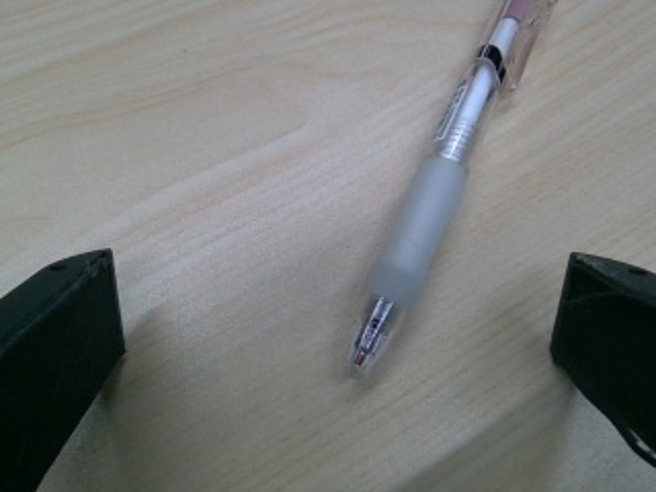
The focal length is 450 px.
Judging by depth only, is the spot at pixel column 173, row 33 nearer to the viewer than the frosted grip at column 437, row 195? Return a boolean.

false

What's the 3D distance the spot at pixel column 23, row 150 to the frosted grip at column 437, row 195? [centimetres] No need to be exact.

about 11 centimetres

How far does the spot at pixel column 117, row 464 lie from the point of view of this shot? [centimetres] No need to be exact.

about 8 centimetres

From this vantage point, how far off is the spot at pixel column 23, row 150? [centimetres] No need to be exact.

about 12 centimetres

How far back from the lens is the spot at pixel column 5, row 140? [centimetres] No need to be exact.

about 12 centimetres

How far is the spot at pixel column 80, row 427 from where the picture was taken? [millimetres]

about 87 millimetres

